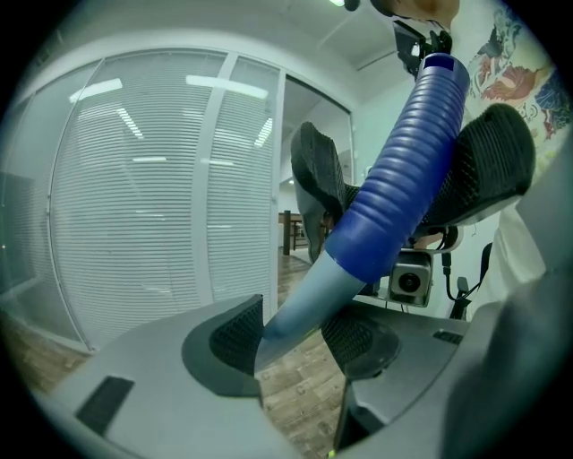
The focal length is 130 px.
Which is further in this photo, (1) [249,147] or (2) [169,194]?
(1) [249,147]

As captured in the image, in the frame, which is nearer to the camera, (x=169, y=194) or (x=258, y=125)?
(x=169, y=194)

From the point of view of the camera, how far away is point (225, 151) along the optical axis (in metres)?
0.735

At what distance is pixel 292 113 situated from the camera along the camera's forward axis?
2693mm

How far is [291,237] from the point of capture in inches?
181.59

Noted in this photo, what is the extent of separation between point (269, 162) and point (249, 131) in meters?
0.266

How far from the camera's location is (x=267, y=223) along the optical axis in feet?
3.039

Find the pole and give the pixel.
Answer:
[300,304]

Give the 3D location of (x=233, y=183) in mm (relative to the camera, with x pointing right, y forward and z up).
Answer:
(-356, 786, 292)

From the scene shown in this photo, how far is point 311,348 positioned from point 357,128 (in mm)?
2417

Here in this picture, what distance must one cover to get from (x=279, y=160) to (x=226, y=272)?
33.80 inches

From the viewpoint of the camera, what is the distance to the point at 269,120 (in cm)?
84.5

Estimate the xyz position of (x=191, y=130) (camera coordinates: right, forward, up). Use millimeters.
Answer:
(-608, 609, 611)

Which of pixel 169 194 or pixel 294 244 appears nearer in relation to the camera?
pixel 169 194

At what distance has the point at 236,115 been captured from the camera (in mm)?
727

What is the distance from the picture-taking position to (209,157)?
27.12 inches

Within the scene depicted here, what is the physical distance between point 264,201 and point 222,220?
0.302 meters

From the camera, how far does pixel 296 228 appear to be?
463.9 centimetres
